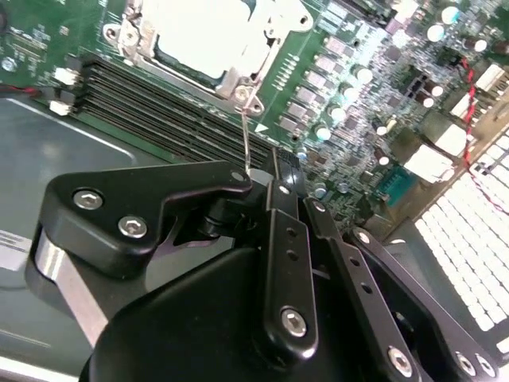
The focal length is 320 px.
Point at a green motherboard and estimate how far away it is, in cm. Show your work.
Location: (354, 85)
Edge pixels: (57, 113), (484, 113)
Apparent span = 484 − 57 = 427 px
Actual span ≈ 24.6 cm
Distance = focal length × actual span ÷ apparent span = 320 × 24.6 ÷ 427 = 18.4 cm
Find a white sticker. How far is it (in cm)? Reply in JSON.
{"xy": [14, 247], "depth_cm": 12.5}
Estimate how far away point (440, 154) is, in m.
0.176
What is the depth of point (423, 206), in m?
0.189
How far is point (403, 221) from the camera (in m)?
0.199
